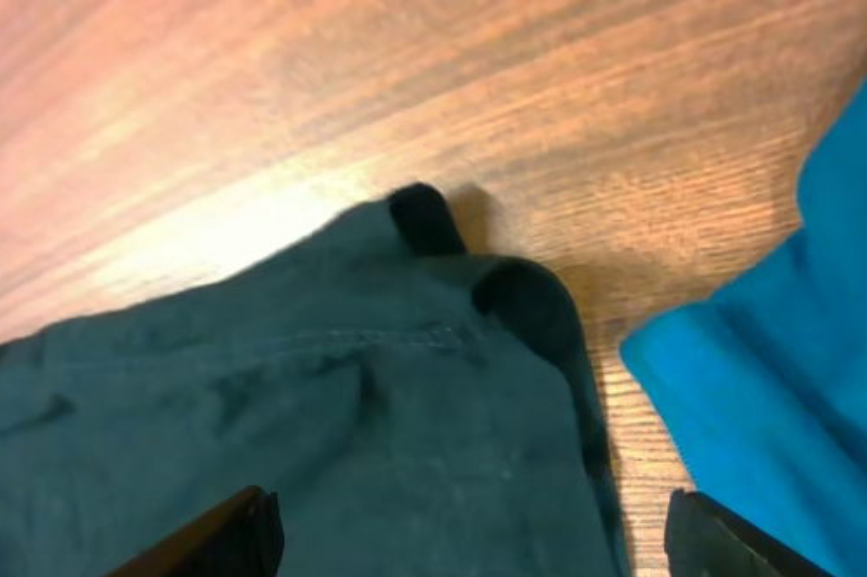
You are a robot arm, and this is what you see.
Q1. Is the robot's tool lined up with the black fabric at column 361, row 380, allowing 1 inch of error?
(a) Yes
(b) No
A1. (b) No

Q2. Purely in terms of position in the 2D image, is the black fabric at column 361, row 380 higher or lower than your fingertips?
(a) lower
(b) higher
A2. (b) higher

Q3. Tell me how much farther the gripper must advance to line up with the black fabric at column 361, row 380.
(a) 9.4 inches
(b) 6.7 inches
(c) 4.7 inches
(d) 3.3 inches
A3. (c) 4.7 inches

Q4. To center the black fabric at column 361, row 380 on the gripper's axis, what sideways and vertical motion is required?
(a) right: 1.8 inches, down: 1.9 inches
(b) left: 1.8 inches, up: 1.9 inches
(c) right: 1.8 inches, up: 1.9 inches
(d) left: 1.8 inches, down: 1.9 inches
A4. (d) left: 1.8 inches, down: 1.9 inches

